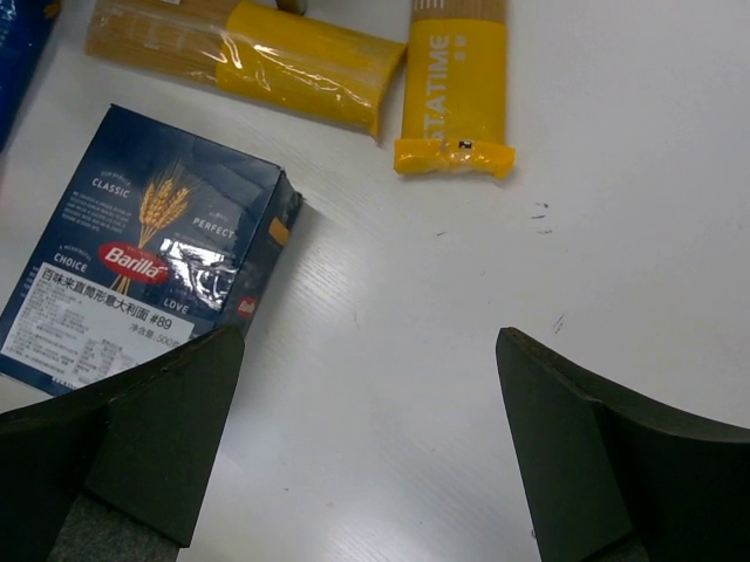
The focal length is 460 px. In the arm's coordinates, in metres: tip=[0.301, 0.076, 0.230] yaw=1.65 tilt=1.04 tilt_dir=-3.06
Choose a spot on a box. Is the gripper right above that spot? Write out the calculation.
Box: pixel (165, 237)
Spot straight below the gripper: (384, 348)
Error right in the picture ≈ -0.146 m
Error up in the picture ≈ 0.073 m
Picture right, in the arm's axes = (cos(yaw), sin(yaw)) = (cos(1.65), sin(1.65)) = (-0.079, 0.997)
Picture up, in the arm's axes = (-sin(yaw), cos(yaw)) = (-0.997, -0.079)
Move = error right × picture right + error up × picture up = -0.146 × (-0.079, 0.997) + 0.073 × (-0.997, -0.079) = (-0.061, -0.151) m
Goal = tip + move = (0.301, 0.076) + (-0.061, -0.151) = (0.240, -0.075) m
Distance to move = √((-0.061)² + (-0.151)²) = 0.163 m
Lined up (within 0.02 m)? 0.163 ≥ 0.02, so no
